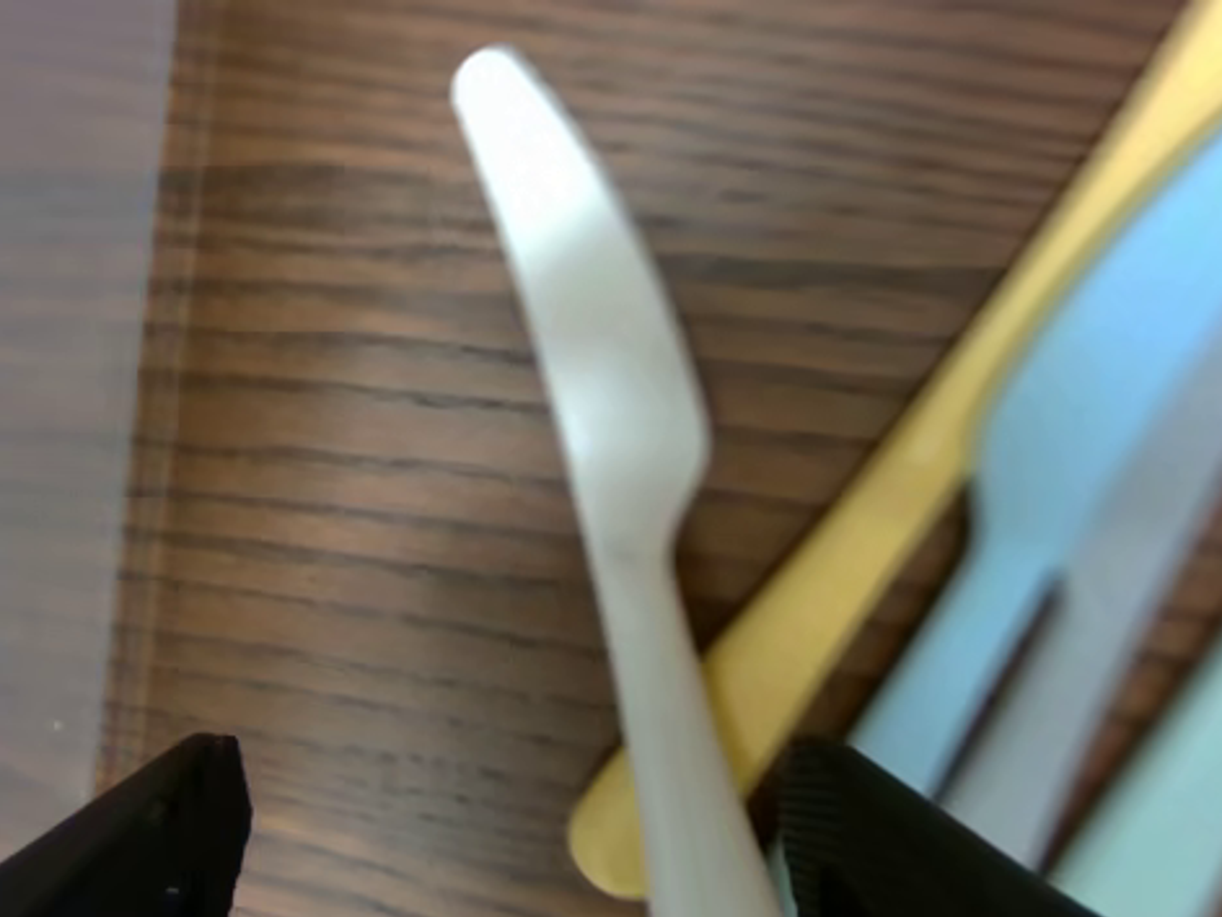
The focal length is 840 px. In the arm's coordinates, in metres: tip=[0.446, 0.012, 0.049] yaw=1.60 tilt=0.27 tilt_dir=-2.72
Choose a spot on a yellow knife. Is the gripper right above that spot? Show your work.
Yellow knife: at (777, 651)
Going straight down, the gripper lands at: (536, 609)
Gap right in the picture ≈ 0.041 m
Gap up in the picture ≈ -0.004 m
Picture right, in the arm's axes = (cos(yaw), sin(yaw)) = (cos(1.60), sin(1.60)) = (-0.029, 1.000)
Picture up, in the arm's axes = (-sin(yaw), cos(yaw)) = (-1.000, -0.029)
Move = gap right × picture right + gap up × picture up = 0.041 × (-0.029, 1.000) + (-0.004) × (-1.000, -0.029) = (0.003, 0.041) m
Target = tip + move = (0.446, 0.012) + (0.003, 0.041) = (0.449, 0.053) m
Length of the move = √(0.003² + 0.041²) = 0.041 m
Lined up (within 0.02 m)? 0.041 ≥ 0.02, so no
